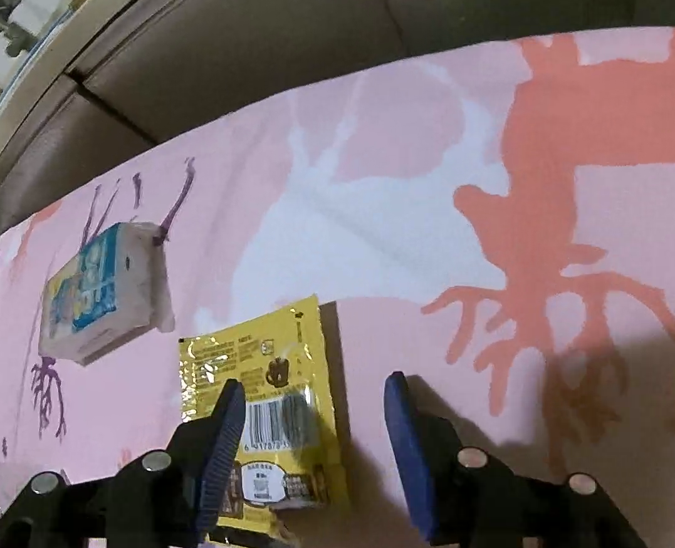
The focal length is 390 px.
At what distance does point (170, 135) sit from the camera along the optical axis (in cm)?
48.4

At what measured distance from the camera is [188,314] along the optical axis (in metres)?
0.193

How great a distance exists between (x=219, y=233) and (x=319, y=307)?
8.3 cm

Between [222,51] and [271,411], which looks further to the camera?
[222,51]

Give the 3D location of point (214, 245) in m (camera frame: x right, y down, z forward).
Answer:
(-0.067, -0.016, 0.202)

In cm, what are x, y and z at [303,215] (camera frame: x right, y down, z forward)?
(-1.6, -2.7, 17.9)

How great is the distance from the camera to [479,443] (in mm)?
112

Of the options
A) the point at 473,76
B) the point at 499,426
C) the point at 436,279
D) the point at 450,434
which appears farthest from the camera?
the point at 473,76

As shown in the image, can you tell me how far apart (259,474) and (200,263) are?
119 millimetres

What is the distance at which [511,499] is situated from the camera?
6.4 cm

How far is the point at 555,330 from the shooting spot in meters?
0.113

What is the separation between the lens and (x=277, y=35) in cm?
38.8

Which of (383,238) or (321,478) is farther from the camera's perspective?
(383,238)

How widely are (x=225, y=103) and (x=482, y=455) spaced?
501 mm

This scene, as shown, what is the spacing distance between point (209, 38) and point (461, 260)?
40.9cm

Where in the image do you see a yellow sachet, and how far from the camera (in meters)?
[272,361], 0.150 meters

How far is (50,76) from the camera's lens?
0.341 metres

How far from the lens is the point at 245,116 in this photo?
0.775 ft
